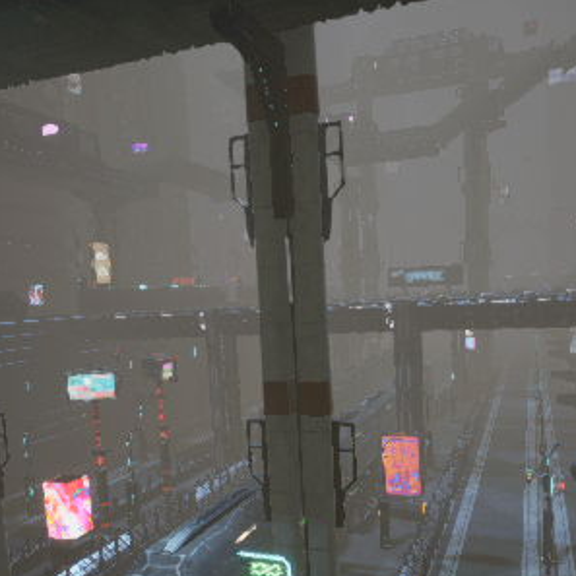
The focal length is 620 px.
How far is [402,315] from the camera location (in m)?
41.0

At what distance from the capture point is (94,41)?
1854cm

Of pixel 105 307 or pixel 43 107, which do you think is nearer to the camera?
pixel 105 307

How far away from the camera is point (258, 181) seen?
1955 cm

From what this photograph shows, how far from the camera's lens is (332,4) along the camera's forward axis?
55.5 feet

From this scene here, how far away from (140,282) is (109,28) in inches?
2444

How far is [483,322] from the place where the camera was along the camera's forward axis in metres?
37.2

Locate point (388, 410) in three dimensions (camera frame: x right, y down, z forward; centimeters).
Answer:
(781, 971, 4655)

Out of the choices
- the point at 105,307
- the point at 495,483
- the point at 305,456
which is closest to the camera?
the point at 305,456

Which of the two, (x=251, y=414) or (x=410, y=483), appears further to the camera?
(x=251, y=414)

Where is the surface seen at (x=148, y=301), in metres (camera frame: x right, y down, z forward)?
(-13.38, 1.87, 60.61)

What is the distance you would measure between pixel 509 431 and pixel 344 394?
605 inches

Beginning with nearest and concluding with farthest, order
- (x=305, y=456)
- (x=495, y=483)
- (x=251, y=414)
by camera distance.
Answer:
(x=305, y=456) < (x=495, y=483) < (x=251, y=414)

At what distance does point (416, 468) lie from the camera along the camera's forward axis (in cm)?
3881

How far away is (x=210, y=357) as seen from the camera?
4421cm

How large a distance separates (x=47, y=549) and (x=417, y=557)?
18.8 metres

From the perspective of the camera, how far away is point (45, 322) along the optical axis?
1840 inches

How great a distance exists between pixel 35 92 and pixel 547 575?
59.5 meters

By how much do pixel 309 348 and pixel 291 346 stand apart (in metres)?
1.01

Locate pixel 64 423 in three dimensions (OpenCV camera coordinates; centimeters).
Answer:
(-1721, 1089, 4749)

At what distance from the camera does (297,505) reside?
64.0 ft

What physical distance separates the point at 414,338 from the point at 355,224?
4363 cm
